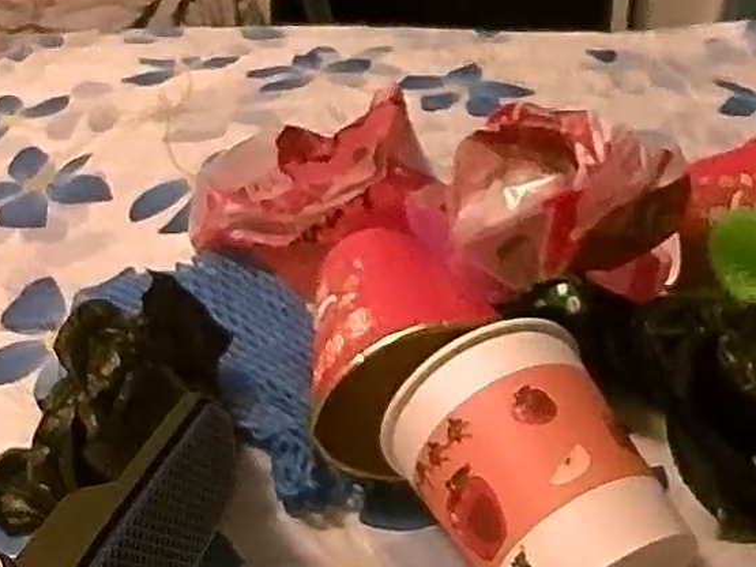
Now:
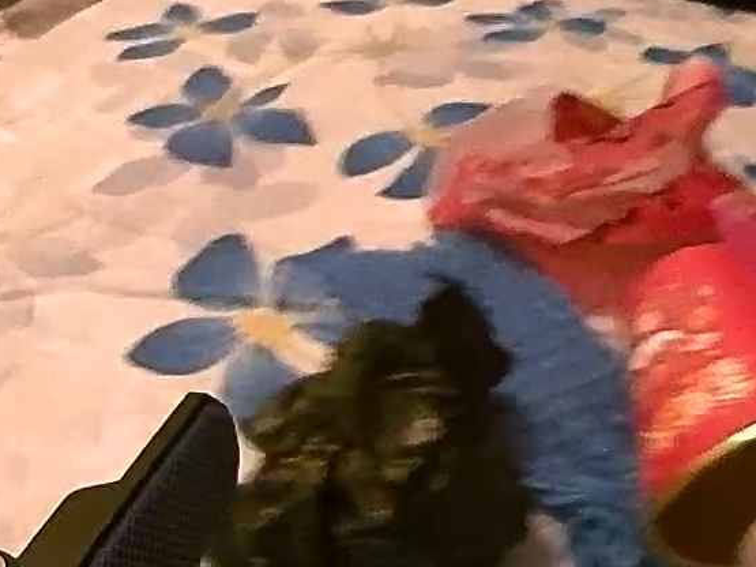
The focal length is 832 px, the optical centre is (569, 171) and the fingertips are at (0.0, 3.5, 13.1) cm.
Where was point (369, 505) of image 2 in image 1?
[92, 427]
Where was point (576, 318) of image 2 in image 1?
[296, 304]
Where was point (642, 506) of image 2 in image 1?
[310, 427]
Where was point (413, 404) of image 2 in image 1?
[110, 349]
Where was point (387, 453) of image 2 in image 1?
[92, 384]
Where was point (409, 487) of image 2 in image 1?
[108, 406]
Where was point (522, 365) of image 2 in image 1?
[247, 344]
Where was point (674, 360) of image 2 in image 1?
[331, 316]
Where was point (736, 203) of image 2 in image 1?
[424, 196]
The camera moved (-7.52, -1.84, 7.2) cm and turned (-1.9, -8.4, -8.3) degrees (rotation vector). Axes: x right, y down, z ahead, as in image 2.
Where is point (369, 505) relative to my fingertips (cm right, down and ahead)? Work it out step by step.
Same point in image 1: (92, 427)
Lens distortion: significant, but it mostly cancels in the depth
Without the rotation = (92, 427) rotated by (1.9, 8.4, 8.3) degrees = (218, 323)
Disparity in y = 323 - 505 = -182 px
Pixels from centre = 323 - 171 = 152 px
Depth = (focal length * move down - pixels from centre * move ahead) / disparity = (832 * (-1.84) - 152 * 7.2) / (-182) = (-1530.88 - 1094.4) / (-182) = -2625.28 / (-182) = 14.4 cm
Right of the camera ≈ -3.8 cm
Down from the camera ≈ 6.3 cm
Offset = (right, down, depth) - fingertips = (-3.8, 6.3, 14.4) - (0.0, 3.5, 13.1) = (-3.8, 2.8, 1.3) cm
If I closed now, would that point be between the fingertips? no
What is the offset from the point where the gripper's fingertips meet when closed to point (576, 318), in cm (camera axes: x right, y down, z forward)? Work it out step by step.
Same point in image 1: (296, 304)
Lens distortion: too large to triangulate
Estimated depth ≈ 28.6 cm
Right of the camera = (x - centre x) * depth / focal length = (576 - 569) * 28.6 / 832 = 0.2 cm
Down from the camera = (y - centre y) * depth / focal length = (318 - 171) * 28.6 / 832 = 5.1 cm
Offset = (right, down, depth) - fingertips = (0.2, 5.1, 28.6) - (0.0, 3.5, 13.1) = (0.2, 1.6, 15.5) cm
If I closed now, would that point be between the fingertips? no
